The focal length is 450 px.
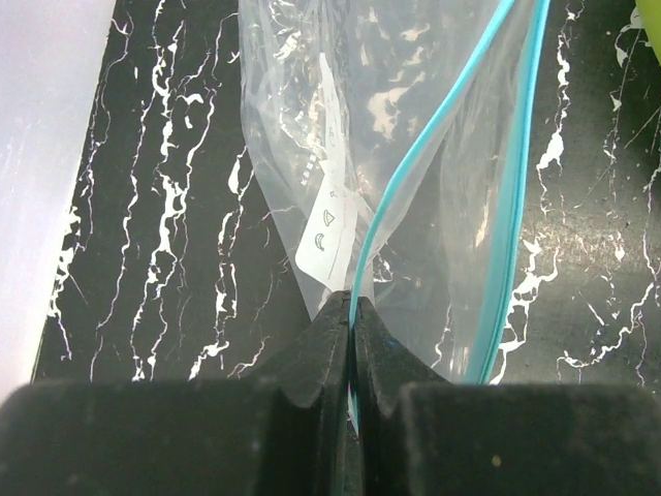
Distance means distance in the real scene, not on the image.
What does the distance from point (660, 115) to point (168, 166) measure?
0.37m

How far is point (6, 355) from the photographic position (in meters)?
0.41

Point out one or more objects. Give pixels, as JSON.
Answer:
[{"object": "clear zip-top bag", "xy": [413, 124]}, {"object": "zipper", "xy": [382, 212]}]

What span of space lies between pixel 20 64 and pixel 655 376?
1.732 ft

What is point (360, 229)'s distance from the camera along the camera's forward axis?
341 millimetres

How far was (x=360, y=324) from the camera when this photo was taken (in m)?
0.12

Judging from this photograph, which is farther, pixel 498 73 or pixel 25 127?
pixel 25 127

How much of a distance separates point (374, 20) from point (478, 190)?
0.15 meters

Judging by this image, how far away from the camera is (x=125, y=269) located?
0.39m

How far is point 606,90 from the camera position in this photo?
300mm

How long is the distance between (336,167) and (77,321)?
0.26m

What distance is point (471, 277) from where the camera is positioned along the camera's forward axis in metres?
0.32

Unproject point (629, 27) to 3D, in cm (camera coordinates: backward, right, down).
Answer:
(-29.8, 20.9, -15.4)

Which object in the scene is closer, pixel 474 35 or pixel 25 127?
pixel 474 35

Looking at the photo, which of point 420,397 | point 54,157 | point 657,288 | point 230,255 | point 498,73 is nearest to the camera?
point 420,397

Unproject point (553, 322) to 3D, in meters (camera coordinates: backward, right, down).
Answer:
(-0.302, 0.156, 0.052)

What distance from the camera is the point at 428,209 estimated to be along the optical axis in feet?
1.09

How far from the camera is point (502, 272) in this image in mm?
318
